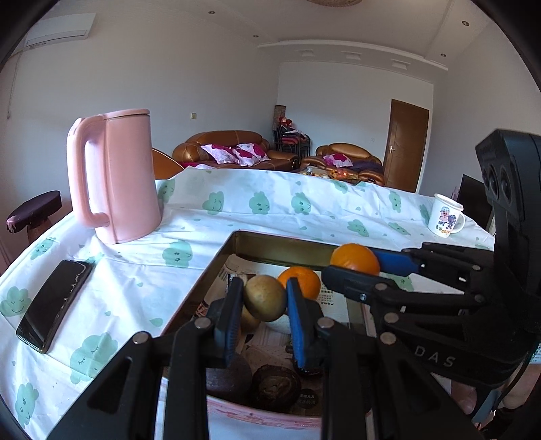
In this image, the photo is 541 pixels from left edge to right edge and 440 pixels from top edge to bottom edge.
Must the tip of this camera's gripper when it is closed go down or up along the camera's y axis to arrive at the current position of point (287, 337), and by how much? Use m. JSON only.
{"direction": "down", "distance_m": 0.064}

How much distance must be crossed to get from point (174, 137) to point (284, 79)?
323.1 cm

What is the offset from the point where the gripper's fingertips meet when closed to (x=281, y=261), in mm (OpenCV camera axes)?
(22, 4, 143)

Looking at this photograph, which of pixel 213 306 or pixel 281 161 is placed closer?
pixel 213 306

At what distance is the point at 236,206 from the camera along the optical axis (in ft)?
1.383

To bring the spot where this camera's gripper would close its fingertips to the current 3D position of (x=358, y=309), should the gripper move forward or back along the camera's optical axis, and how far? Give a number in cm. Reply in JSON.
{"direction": "forward", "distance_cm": 5.2}

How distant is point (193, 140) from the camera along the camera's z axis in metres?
2.442

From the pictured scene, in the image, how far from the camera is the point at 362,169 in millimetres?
3211

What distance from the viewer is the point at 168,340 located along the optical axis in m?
0.070

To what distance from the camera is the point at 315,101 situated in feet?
12.394

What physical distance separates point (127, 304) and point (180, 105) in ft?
9.318

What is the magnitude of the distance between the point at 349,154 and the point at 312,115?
4.240 ft

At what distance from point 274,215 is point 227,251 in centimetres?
19.4

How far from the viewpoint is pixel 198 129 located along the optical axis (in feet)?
8.637

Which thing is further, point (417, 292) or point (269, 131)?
point (269, 131)

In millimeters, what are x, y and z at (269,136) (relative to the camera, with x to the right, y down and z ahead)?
(102, -2085, 4226)

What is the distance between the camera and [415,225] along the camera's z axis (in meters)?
0.442

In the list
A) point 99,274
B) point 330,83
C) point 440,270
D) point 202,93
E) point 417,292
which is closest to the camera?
point 417,292

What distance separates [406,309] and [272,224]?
0.307m

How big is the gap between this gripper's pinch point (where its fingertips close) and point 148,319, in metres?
0.131

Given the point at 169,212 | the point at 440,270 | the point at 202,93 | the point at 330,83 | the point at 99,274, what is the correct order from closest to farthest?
the point at 440,270
the point at 99,274
the point at 169,212
the point at 202,93
the point at 330,83

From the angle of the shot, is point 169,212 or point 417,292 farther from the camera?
point 169,212

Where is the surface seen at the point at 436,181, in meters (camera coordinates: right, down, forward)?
(3.033, -0.893, 2.645)

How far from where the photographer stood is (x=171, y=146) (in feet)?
7.665

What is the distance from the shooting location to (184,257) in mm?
265

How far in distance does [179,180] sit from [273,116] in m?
4.582

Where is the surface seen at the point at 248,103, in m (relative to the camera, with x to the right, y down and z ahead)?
(-0.306, -2.406, 3.346)
